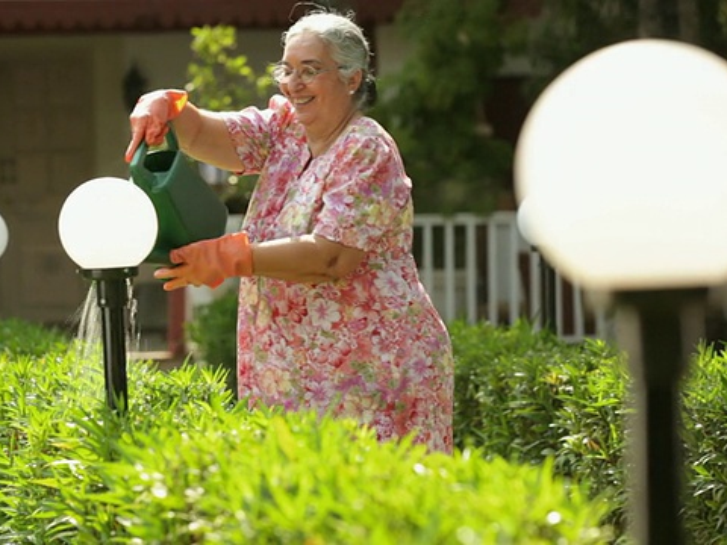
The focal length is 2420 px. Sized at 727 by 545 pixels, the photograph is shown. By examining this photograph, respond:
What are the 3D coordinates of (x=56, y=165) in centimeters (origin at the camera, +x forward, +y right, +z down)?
(2011, -256, -89)

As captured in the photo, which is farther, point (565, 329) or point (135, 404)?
point (565, 329)

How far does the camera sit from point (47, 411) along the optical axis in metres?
5.82

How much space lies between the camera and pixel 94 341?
22.2ft

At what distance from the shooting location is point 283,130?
5836mm

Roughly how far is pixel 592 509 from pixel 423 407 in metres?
2.04

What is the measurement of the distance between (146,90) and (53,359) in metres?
12.6

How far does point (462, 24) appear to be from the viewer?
15360 millimetres

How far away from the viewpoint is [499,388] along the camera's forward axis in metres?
8.20

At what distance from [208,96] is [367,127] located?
10.4m

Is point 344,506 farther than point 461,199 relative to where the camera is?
No

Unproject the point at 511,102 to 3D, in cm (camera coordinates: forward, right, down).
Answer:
(1838, 112, -130)

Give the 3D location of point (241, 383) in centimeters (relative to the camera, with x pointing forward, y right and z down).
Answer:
(566, -29, 26)

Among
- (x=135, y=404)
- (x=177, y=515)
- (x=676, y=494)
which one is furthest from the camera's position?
(x=135, y=404)

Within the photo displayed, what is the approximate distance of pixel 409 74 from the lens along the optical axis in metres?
15.3

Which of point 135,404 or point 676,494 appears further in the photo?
point 135,404

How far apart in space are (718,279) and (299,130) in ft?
10.2

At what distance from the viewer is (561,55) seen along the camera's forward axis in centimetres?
1636

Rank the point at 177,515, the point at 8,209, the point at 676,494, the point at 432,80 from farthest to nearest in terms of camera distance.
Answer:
1. the point at 8,209
2. the point at 432,80
3. the point at 177,515
4. the point at 676,494

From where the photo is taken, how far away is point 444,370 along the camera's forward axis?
5595 millimetres

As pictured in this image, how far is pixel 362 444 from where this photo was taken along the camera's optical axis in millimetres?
3887

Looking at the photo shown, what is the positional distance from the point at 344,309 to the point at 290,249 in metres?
0.41

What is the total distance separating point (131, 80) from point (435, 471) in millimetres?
15922
